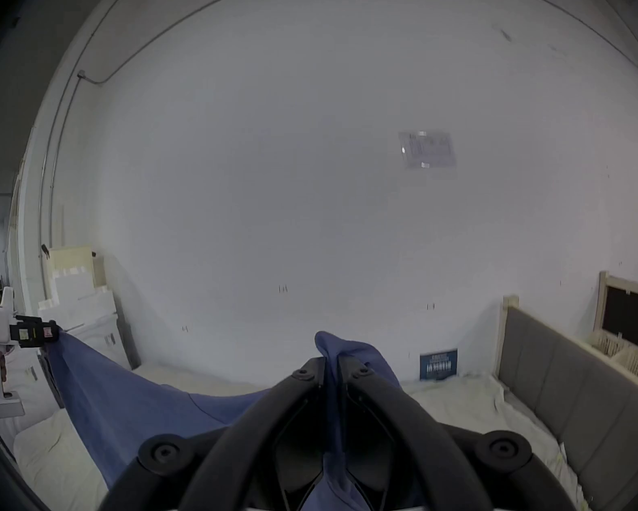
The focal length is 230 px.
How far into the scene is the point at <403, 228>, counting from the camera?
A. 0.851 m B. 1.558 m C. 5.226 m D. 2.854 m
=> A. 0.851 m
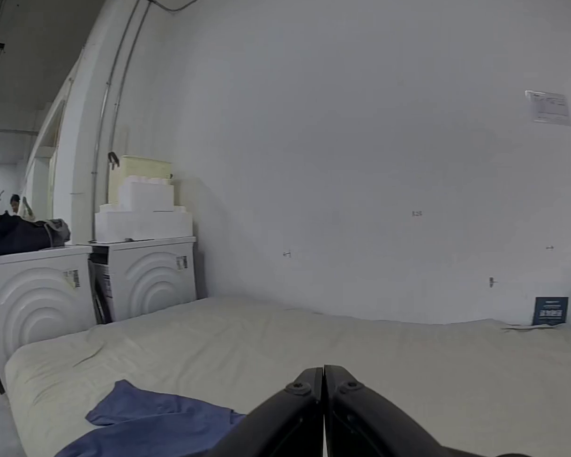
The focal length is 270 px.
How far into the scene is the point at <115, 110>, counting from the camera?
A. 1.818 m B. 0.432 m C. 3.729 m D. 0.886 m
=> A. 1.818 m
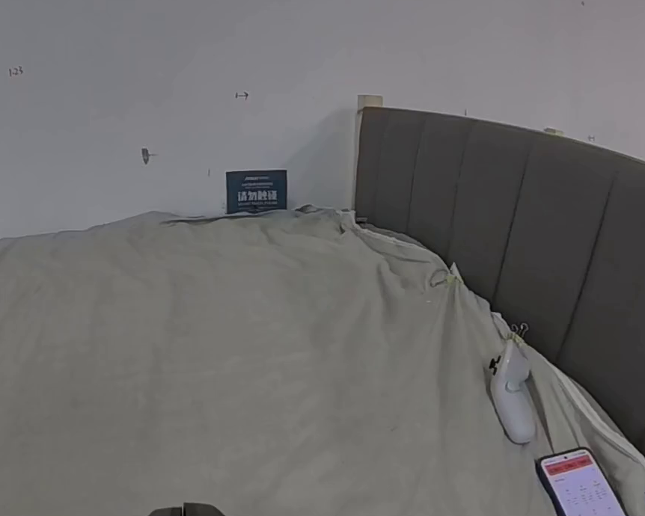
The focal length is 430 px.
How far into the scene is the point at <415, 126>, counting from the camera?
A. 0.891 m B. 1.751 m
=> A. 0.891 m
